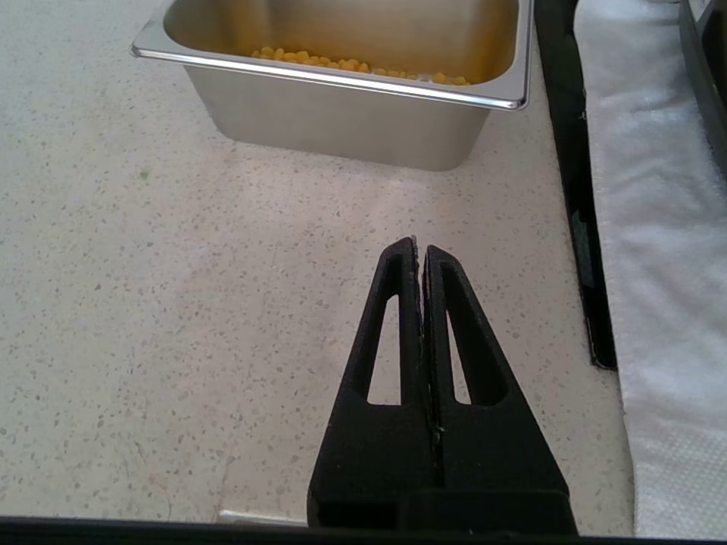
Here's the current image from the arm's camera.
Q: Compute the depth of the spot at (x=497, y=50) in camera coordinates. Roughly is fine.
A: 0.38 metres
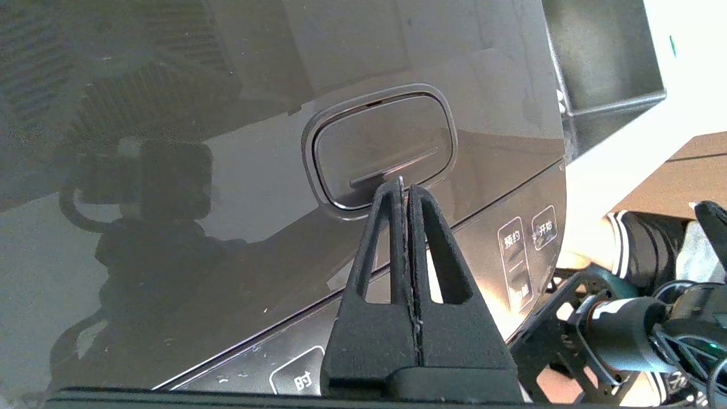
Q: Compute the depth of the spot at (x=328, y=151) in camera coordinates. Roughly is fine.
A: 0.14 metres
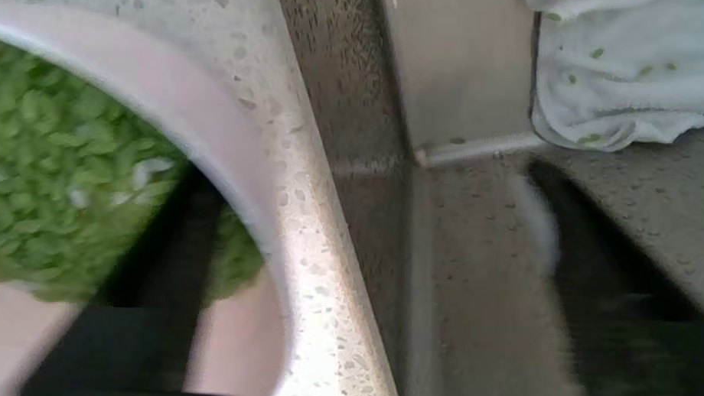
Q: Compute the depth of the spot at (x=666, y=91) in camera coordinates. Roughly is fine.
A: 0.29 metres
